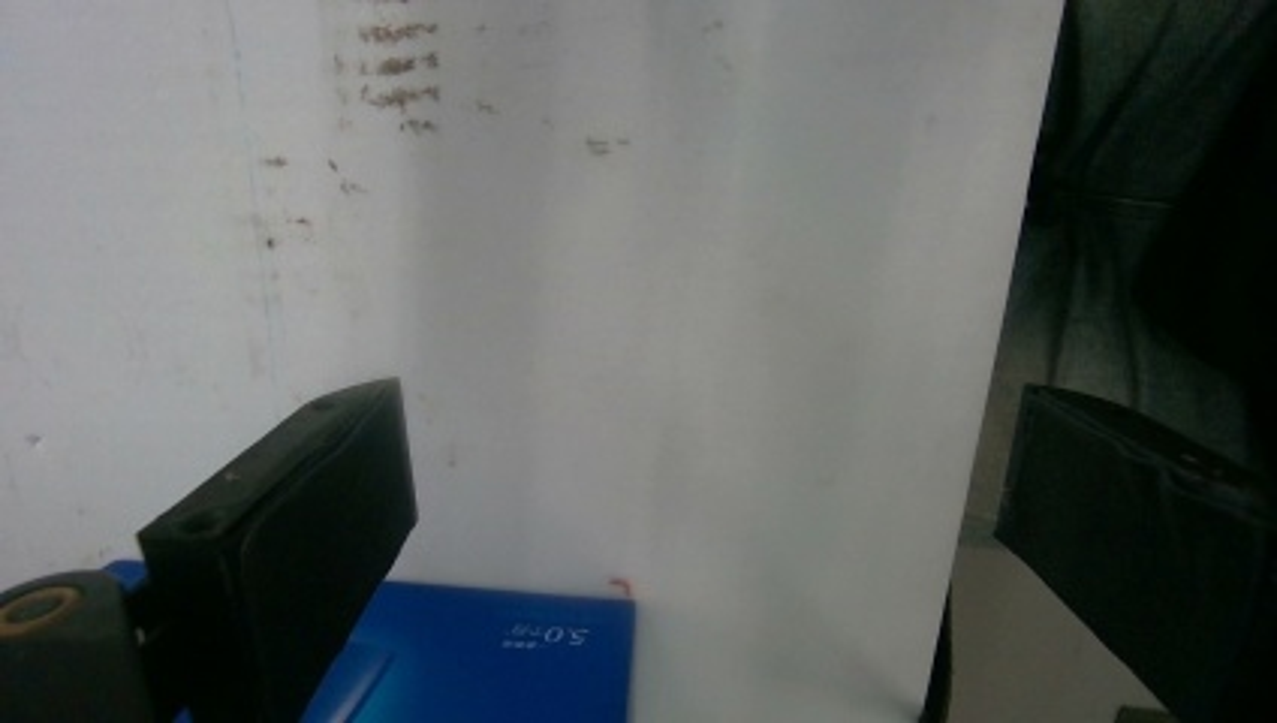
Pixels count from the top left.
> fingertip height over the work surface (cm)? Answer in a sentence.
The tool tip's height over the work surface is 15.0 cm.
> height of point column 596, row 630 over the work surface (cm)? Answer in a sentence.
Point column 596, row 630 is 2.6 cm above the work surface.
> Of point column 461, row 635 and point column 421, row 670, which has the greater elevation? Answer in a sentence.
Of point column 461, row 635 and point column 421, row 670, point column 421, row 670 is higher.
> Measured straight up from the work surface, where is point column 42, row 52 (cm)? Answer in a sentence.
Point column 42, row 52 is 0.0 cm above the work surface.
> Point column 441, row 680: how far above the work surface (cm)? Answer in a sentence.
Measured up from the work surface, point column 441, row 680 is at 5.8 cm.
